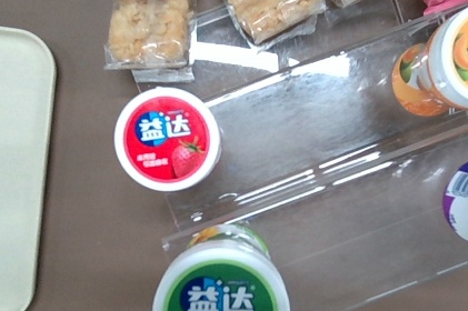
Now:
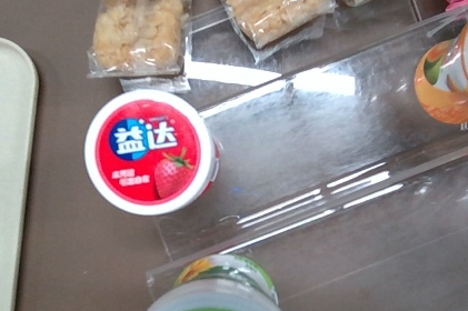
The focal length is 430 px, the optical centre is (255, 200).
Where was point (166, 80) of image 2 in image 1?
[172, 71]
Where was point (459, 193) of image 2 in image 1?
[423, 176]
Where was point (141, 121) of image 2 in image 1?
[161, 114]
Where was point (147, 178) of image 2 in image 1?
[165, 160]
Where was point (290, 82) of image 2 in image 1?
[284, 77]
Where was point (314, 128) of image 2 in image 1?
[304, 118]
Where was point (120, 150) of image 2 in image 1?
[144, 137]
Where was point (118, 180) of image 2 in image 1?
[142, 162]
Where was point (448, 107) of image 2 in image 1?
[419, 102]
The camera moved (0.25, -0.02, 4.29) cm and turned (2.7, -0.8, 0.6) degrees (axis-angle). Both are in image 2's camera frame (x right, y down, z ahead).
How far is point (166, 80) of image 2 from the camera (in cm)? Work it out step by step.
In image 1: (172, 71)
Lens distortion: small
Corrected for the turn = (172, 71) rotated by (-2.7, 0.8, -0.6) degrees = (178, 94)
Disparity in y = 94 - 80 = 14 px
Pixels from centre = 94 - 200 = -106 px
Depth = (focal length * move down - pixels from centre * move ahead) / disparity = (430 * (-0.02) - (-106) * 4.29) / 14 = (-8.6 - (-454.74)) / 14 = 446.14 / 14 = 31.9 cm
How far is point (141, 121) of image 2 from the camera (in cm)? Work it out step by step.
In image 1: (161, 114)
Lens distortion: small
Corrected for the turn = (161, 114) rotated by (-2.7, 0.8, -0.6) degrees = (167, 136)
Disparity in x = 167 - 141 = 26 px
Pixels from centre = 167 - 255 = -88 px
Depth = (focal length * move right - pixels from centre * move ahead) / disparity = (430 * 0.25 - (-88) * 4.29) / 26 = (107.5 - (-377.52)) / 26 = 485.02 / 26 = 18.7 cm
